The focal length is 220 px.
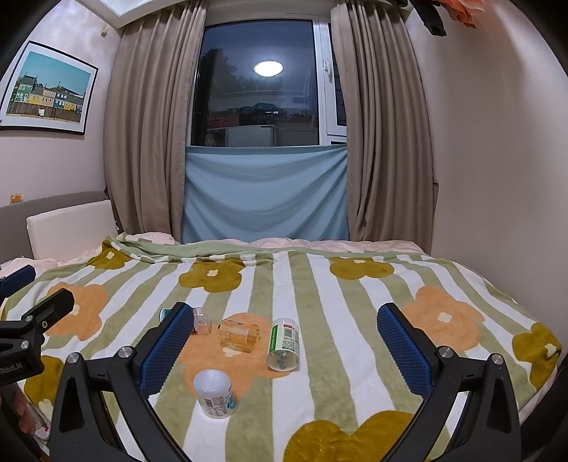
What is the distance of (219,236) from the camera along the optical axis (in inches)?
53.91

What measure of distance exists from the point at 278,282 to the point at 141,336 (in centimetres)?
46.9

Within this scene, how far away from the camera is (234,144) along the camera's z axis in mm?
1294

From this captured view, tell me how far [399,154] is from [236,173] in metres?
1.018

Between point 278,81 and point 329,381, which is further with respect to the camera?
point 278,81

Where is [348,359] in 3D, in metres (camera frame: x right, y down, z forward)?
(0.133, 0.240, 0.390)

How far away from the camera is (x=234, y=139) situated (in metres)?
1.285

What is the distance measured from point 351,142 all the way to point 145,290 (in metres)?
1.236

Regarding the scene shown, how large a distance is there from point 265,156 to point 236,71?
708mm

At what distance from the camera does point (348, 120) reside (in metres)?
1.085

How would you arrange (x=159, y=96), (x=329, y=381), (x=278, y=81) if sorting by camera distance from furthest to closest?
(x=278, y=81), (x=159, y=96), (x=329, y=381)

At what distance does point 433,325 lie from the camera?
1.467 ft

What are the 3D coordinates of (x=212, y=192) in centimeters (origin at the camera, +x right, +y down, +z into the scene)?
(-44.6, -31.4, 128.5)

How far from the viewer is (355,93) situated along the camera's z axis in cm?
99.7

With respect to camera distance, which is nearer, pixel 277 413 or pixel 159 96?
pixel 277 413

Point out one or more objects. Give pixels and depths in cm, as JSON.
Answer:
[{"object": "blue cloth", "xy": [265, 194], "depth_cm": 131.9}, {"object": "green-and-white cup", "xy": [284, 344], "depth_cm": 36.9}, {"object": "white cup", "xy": [215, 393], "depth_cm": 25.2}]

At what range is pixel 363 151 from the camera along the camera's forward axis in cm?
110.3

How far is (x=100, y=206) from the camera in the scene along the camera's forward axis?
94.1cm
